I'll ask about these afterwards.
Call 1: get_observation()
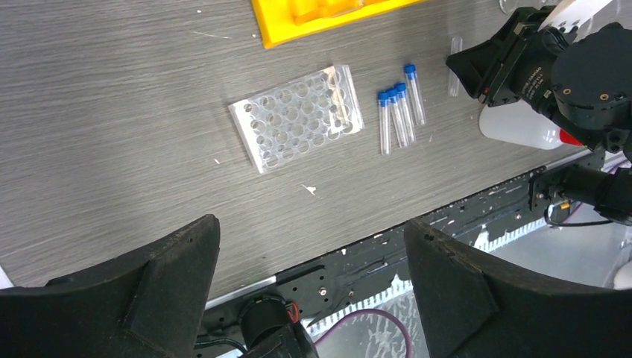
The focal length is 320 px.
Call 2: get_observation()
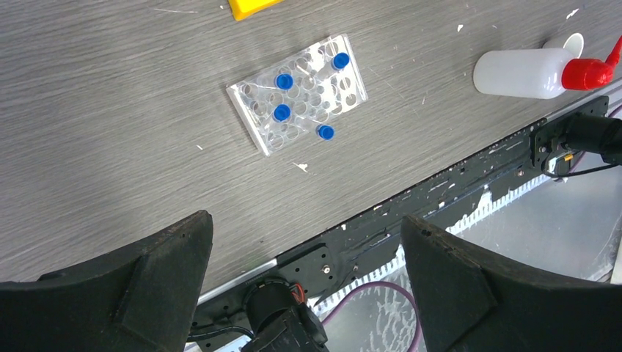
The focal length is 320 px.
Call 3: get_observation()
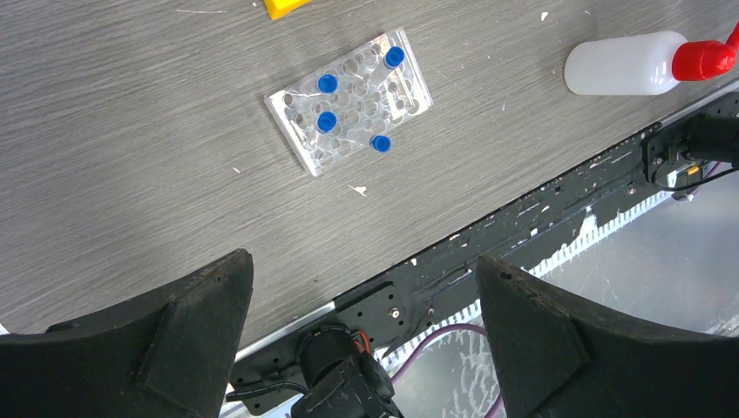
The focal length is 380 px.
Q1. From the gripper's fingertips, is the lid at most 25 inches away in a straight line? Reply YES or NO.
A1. YES

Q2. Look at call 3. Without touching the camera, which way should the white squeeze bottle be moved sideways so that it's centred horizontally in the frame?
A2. left

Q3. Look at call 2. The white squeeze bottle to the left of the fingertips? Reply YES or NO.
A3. NO

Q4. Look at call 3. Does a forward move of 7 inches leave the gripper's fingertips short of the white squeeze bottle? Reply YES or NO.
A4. YES

